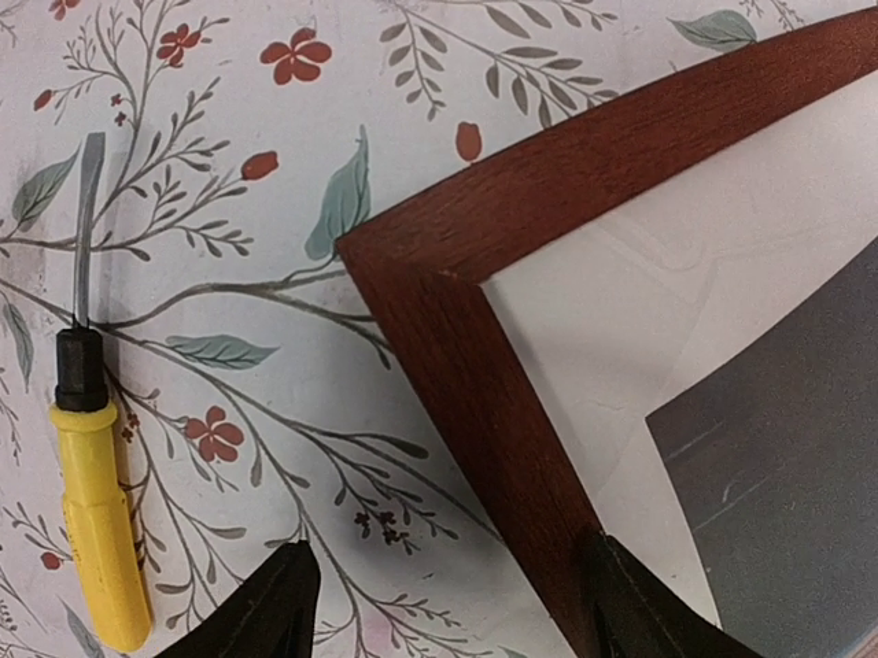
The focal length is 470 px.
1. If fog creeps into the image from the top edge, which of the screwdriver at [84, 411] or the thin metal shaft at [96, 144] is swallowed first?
The thin metal shaft
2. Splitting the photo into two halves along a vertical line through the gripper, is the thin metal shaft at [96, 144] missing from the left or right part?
Right
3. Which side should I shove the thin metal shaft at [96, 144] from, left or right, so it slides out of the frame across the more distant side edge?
Left
